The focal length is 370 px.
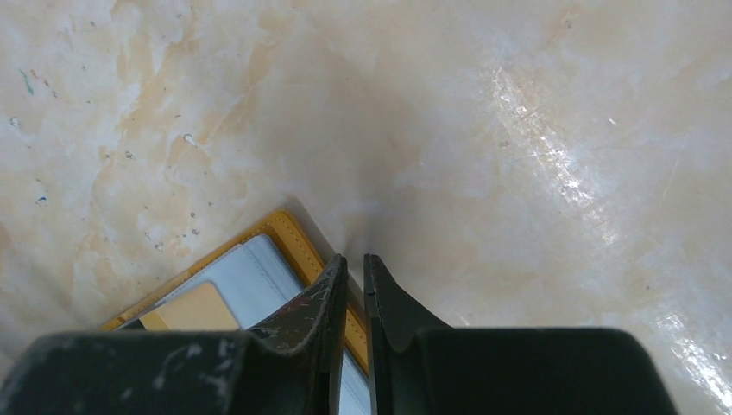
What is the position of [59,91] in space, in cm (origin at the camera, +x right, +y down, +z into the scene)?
(-13.1, -5.1, 15.7)

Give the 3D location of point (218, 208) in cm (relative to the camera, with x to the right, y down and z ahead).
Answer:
(-6.3, -0.1, 15.8)

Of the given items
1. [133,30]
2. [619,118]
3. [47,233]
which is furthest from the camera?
[47,233]

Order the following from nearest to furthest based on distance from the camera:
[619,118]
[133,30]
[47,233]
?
[619,118] → [133,30] → [47,233]

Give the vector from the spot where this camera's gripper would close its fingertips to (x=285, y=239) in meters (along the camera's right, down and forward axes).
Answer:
(-0.029, -0.008, 0.005)

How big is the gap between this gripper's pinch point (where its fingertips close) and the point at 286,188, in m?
0.041

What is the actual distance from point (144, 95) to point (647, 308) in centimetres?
21.5

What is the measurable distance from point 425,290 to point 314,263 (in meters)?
0.047

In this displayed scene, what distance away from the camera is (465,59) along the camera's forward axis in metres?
0.129

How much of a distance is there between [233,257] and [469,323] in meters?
0.102

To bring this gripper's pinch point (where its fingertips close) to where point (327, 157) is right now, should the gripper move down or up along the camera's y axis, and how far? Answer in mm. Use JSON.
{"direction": "up", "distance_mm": 41}

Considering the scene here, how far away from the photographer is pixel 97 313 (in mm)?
182

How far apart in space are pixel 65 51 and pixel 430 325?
0.592 feet

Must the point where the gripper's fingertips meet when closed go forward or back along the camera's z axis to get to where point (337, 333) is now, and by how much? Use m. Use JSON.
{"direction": "back", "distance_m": 0.035}

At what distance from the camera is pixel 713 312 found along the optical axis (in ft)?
0.446

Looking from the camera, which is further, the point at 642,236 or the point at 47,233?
the point at 47,233

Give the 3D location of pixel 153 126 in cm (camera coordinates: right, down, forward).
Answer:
(-8.9, -3.5, 15.4)

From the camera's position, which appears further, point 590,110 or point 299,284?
point 299,284

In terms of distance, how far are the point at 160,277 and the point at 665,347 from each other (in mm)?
213

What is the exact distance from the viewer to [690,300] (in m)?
0.136

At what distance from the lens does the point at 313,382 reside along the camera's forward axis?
0.198 feet

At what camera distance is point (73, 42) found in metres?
0.151

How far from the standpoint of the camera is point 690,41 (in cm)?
11.8

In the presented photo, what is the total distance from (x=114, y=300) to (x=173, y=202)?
63 mm

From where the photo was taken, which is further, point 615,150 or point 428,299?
point 428,299

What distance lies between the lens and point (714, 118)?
0.121 m

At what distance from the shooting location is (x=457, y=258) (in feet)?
0.480
